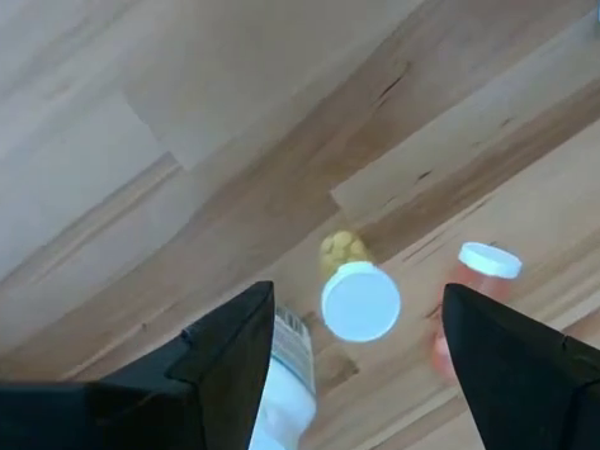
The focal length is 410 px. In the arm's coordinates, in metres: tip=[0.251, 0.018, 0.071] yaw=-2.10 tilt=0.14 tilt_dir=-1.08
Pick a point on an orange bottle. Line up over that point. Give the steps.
Orange bottle: at (485, 271)
Spot straight below the gripper: (354, 274)
Offset right in the image: about 0.063 m
Offset up in the image: about -0.015 m
Image right, in the arm's axes = (cos(yaw), sin(yaw)) = (cos(-2.10), sin(-2.10)) = (-0.505, -0.863)
Image up, in the arm's axes = (-sin(yaw), cos(yaw)) = (0.863, -0.505)
Move = offset right * image right + offset up * image up = 0.063 * (-0.505, -0.863) + (-0.015) * (0.863, -0.505) = (-0.045, -0.047) m
Target = tip + move = (0.251, 0.018) + (-0.045, -0.047) = (0.206, -0.029) m
Length of the move = sqrt((-0.045)^2 + (-0.047)^2) = 0.065 m
Lined up already (within 0.02 m)? 0.065 >= 0.02, so no
